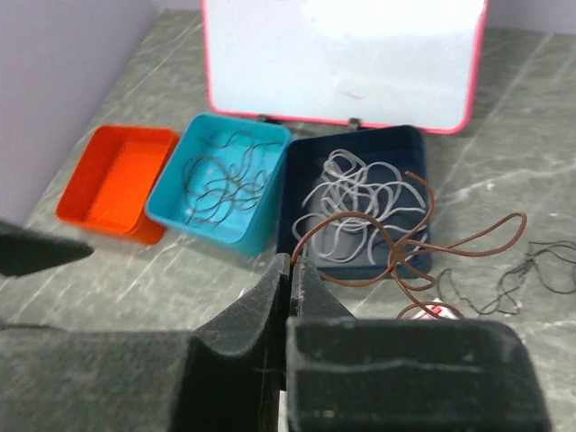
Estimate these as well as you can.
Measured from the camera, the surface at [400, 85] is 494 mm away.
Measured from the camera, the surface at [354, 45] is 509 mm away.
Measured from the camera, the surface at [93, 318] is 623 mm away.
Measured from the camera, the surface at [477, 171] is 486 mm away.
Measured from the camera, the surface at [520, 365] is 30 mm away.
